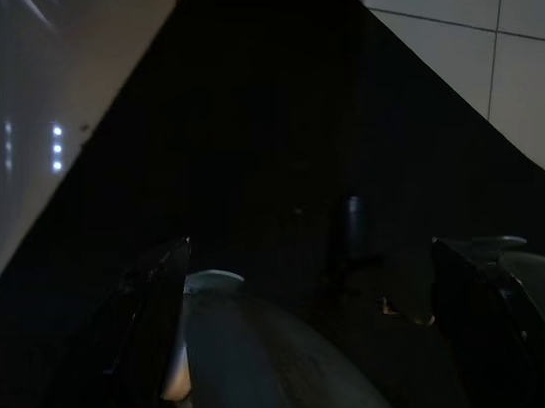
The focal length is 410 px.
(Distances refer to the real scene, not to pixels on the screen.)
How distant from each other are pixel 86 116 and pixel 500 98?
753 mm

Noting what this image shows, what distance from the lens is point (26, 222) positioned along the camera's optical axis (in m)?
0.567

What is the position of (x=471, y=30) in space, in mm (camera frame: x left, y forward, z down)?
(-380, 759, -331)

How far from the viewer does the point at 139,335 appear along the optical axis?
72 millimetres

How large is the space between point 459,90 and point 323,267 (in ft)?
1.390

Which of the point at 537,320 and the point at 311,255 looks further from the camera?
the point at 311,255

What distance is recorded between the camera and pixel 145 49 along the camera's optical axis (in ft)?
1.936

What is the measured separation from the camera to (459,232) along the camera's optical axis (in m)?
0.759

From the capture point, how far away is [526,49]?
0.814m

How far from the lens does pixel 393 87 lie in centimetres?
69.8

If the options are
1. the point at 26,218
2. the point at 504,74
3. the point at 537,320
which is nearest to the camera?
the point at 537,320

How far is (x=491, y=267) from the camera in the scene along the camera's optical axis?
0.081m

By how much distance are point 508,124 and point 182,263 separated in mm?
874

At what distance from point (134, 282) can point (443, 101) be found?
0.760 meters

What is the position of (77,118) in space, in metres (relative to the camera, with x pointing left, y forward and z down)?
(0.272, 0.574, -0.120)

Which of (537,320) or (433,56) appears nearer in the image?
(537,320)

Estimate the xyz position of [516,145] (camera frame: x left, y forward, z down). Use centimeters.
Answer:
(-49.6, 80.9, -11.9)

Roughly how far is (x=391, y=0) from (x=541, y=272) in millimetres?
724

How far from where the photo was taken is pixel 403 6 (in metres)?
0.706

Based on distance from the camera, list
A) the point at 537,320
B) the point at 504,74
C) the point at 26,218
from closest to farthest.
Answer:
1. the point at 537,320
2. the point at 26,218
3. the point at 504,74

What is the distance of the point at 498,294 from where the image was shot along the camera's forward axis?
0.241ft

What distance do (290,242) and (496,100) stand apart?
1.686 feet
